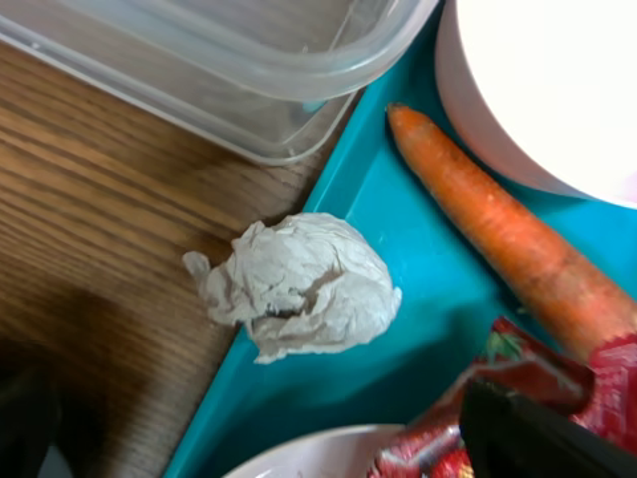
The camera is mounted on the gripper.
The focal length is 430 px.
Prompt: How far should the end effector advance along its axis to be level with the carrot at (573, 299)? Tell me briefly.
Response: Approx. 4.7 centimeters.

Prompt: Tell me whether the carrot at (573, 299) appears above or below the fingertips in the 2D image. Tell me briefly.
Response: The carrot at (573, 299) appears above the fingertips in the 2D image.

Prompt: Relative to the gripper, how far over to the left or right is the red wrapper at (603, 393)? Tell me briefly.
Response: Looks like 9.0 centimeters right.

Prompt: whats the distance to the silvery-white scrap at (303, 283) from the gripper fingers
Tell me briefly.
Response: About 3.5 centimeters.

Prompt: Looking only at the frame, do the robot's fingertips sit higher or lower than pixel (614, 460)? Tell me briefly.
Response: The robot's fingertips are higher in the frame.

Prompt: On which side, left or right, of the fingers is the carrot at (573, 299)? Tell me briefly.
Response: Should be right.

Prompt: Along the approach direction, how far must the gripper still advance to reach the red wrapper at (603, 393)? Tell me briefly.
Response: 1.2 centimeters forward.

